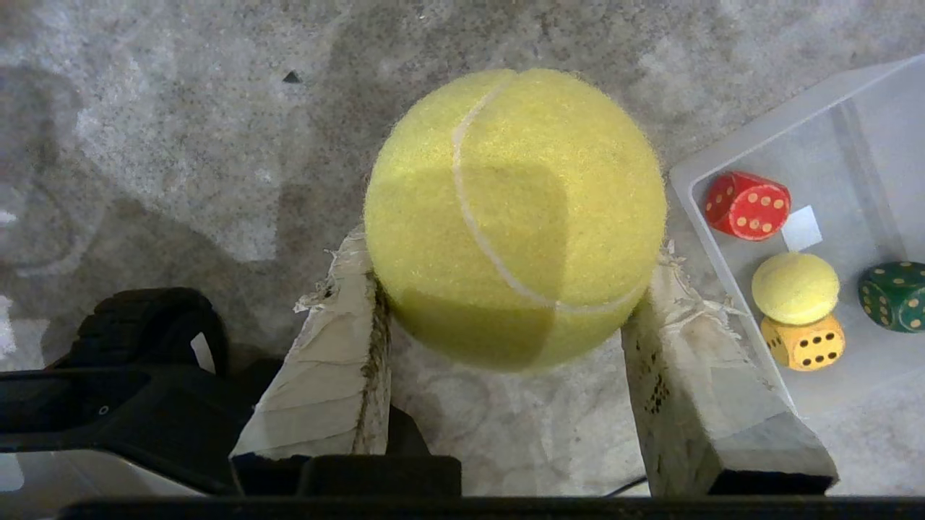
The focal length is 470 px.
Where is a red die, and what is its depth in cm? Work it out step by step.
Pixel: (748, 206)
Endpoints: (738, 237), (756, 174)
Apparent size = sqrt((756 - 738)^2 + (237 - 174)^2) = 66 px
Physical size ≈ 5.3 cm
Distance = focal length * physical size / apparent size = 470 * 5.3 / 66 = 37.7 cm
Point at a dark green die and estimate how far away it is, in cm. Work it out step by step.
Pixel: (895, 295)
Endpoints: (891, 261), (891, 330)
Apparent size = 330 - 261 = 69 px
Physical size ≈ 6.4 cm
Distance = focal length * physical size / apparent size = 470 * 6.4 / 69 = 43.6 cm
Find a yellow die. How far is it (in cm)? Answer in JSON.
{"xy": [804, 341], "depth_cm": 40.8}
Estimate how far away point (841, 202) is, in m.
0.42
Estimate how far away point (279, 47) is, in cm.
39.6
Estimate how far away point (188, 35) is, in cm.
39.6
